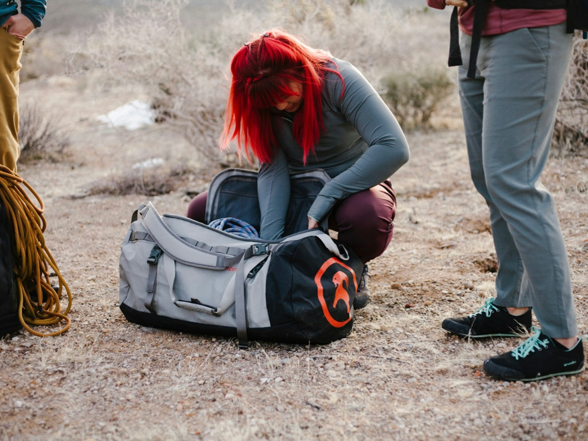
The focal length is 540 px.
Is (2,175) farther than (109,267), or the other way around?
(109,267)

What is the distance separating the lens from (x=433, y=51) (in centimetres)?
1087

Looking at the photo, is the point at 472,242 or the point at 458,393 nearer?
the point at 458,393

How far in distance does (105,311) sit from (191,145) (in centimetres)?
394

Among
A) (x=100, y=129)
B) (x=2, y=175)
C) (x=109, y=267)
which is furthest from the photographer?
(x=100, y=129)

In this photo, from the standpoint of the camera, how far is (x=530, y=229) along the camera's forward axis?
160cm

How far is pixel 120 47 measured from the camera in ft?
16.4

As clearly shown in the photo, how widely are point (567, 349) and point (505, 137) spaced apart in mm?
670

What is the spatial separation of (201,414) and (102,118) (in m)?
6.07

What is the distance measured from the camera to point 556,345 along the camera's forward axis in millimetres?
1665

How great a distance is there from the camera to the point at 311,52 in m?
2.13

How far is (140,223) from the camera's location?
7.10 feet

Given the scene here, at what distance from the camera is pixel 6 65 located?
90.6 inches

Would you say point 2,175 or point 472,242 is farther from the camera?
point 472,242

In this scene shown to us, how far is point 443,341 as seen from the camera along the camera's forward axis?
2.03 metres

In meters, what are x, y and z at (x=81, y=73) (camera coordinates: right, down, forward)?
(-1.98, -1.37, 5.00)

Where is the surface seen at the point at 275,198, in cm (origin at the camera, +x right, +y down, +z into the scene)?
(-8, -10, 232)

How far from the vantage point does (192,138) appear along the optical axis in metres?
5.34

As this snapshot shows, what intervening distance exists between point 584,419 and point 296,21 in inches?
215

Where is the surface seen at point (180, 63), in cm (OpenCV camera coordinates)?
(-107, -148, 510)

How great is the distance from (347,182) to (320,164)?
11.8 inches

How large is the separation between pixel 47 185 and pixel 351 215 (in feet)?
13.2

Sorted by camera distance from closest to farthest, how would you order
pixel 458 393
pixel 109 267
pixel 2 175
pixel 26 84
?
1. pixel 458 393
2. pixel 2 175
3. pixel 109 267
4. pixel 26 84
